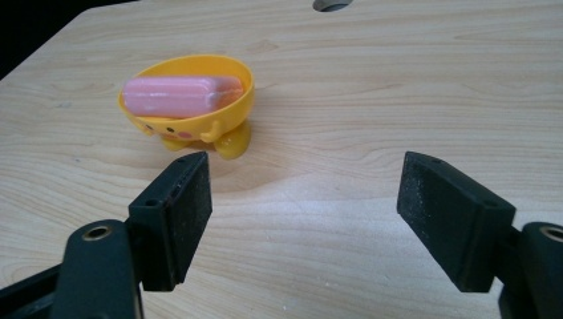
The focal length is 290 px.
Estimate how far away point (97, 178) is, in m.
0.27
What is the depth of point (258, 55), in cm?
32.3
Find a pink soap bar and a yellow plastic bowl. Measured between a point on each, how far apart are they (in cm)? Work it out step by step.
Pink soap bar: at (162, 96), depth ~ 20.0 cm
Yellow plastic bowl: at (219, 128), depth ~ 20.4 cm
Gap in the image plane ~ 4.5 cm
Depth gap = 20.4 - 20.0 = 0.4 cm
Distance = sqrt(gap in the image plane**2 + depth gap**2) = sqrt(4.5**2 + 0.4**2) = 4.5 cm
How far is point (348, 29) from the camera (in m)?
0.30
